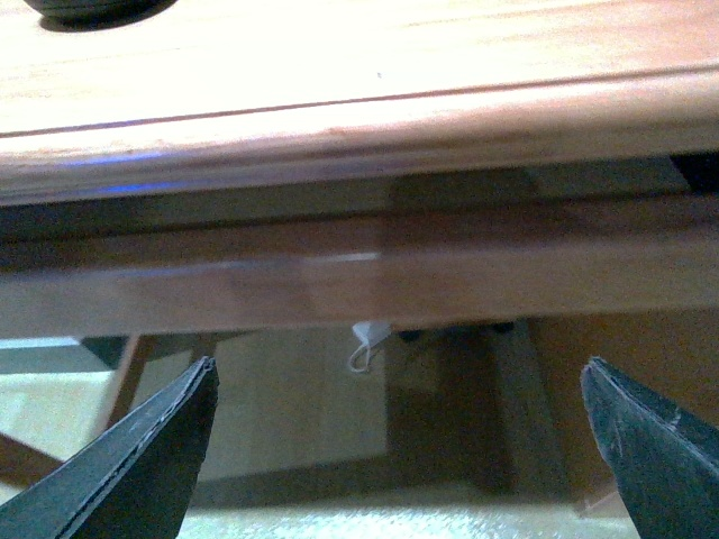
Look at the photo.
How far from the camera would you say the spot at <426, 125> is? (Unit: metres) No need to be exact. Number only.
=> 0.13
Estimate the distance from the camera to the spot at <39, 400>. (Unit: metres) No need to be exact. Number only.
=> 1.04
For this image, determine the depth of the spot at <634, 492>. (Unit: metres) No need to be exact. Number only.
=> 0.09
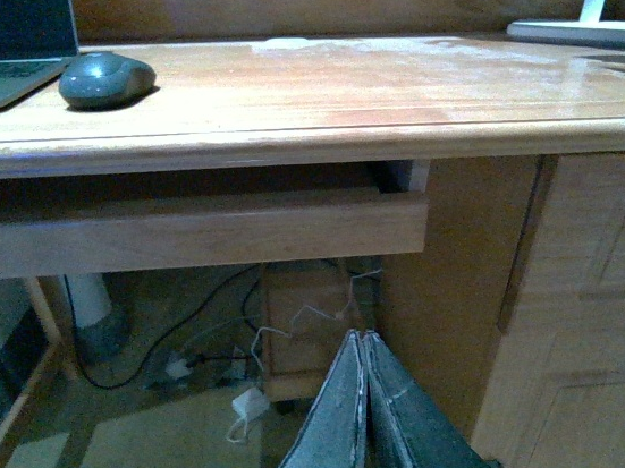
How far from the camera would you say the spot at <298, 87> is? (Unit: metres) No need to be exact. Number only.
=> 0.45
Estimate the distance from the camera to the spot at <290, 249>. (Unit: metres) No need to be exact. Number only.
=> 0.37
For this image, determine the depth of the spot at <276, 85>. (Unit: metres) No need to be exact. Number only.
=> 0.46
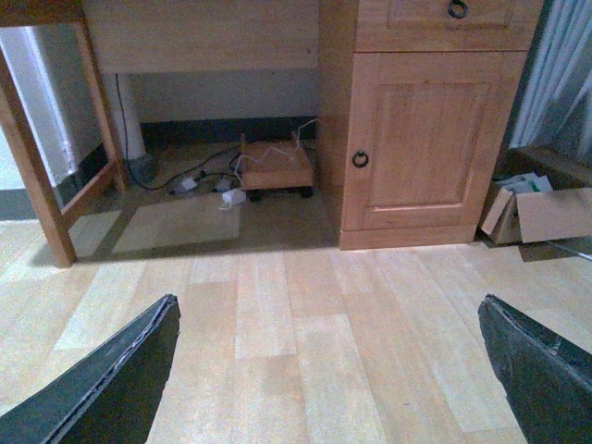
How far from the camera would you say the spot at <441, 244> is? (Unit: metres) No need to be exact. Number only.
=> 1.09
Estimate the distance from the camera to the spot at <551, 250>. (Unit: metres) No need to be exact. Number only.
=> 1.05
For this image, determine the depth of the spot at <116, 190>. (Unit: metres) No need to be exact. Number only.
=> 1.45
